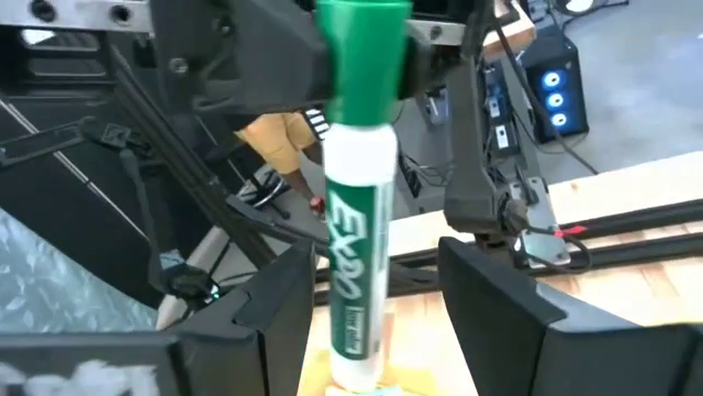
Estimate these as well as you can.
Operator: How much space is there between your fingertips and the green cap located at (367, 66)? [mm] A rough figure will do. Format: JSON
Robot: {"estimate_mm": 60}
